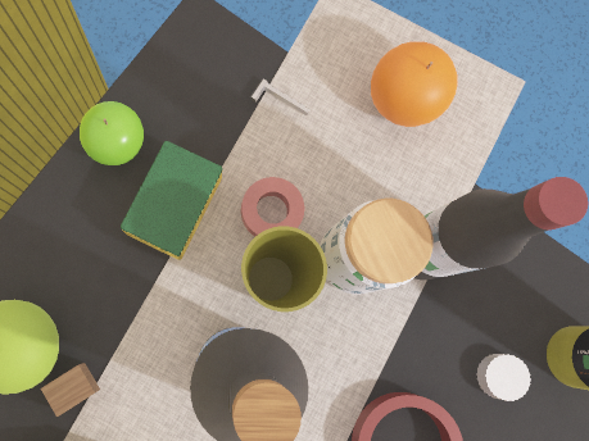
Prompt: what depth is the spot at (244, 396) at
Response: About 0.249 metres.

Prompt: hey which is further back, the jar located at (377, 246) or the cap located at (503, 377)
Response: The cap.

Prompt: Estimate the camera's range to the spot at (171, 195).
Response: About 0.524 metres.

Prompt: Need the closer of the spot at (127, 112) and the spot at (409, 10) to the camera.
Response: The spot at (127, 112).

